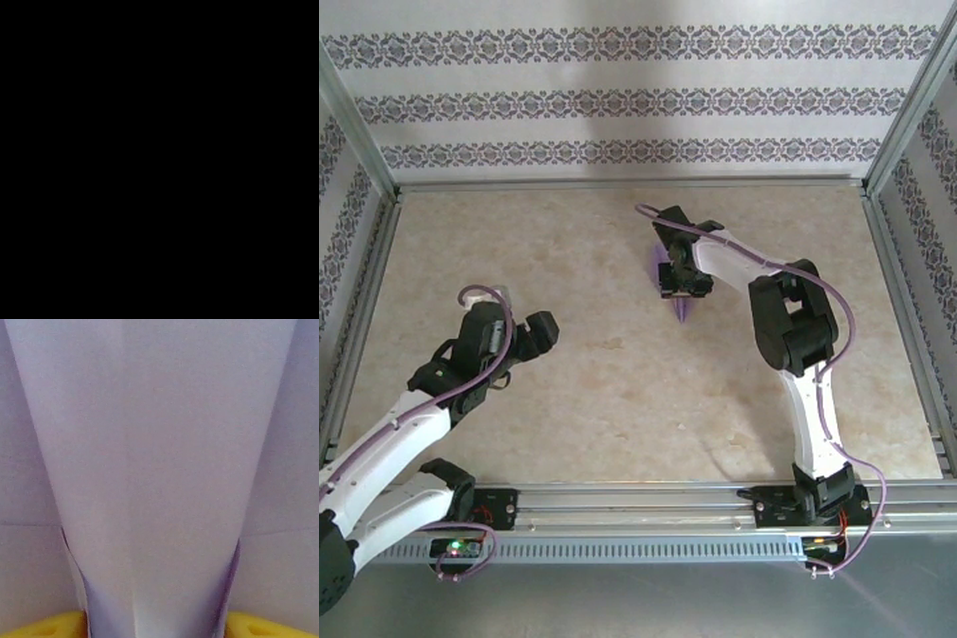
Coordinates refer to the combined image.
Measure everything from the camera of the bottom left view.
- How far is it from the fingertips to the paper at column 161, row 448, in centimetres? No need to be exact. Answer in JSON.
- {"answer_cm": 5}
